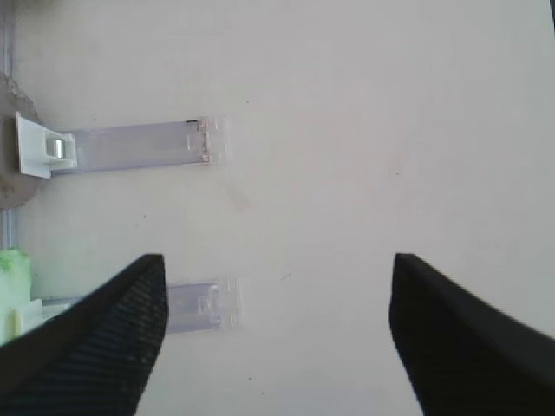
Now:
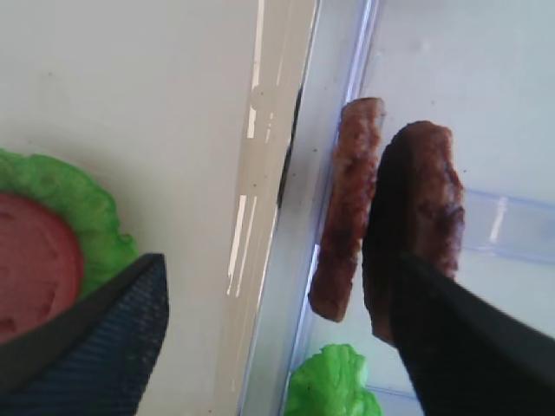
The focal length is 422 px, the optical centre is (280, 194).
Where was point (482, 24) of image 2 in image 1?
[72, 29]
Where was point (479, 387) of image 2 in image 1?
on the gripper
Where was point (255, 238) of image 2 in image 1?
out of view
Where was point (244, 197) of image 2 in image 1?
out of view
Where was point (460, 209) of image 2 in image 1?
out of view
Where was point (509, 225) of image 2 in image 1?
[134, 146]
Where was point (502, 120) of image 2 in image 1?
[104, 81]
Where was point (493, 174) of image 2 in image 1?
[111, 115]
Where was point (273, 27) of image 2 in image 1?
out of view
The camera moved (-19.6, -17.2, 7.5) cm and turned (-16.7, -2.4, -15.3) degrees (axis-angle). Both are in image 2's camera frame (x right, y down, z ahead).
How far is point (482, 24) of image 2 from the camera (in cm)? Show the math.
Same point in image 1: (72, 29)
Lens distortion: small
Corrected for the turn = (72, 29) rotated by (16.7, 2.4, 15.3) degrees = (132, -191)
Disparity in x = 132 - 482 = -350 px
Pixels from centre = 132 - 280 = -148 px
Depth = (focal length * move right - pixels from centre * move ahead) / disparity = (422 * (-19.6) - (-148) * 7.5) / (-350) = (-8271.2 - (-1110)) / (-350) = -7161.2 / (-350) = 20.5 cm
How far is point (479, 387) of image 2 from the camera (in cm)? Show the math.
Same point in image 1: it moves with the camera, so can't triangulate
Depth by eye ≈ 7.3 cm
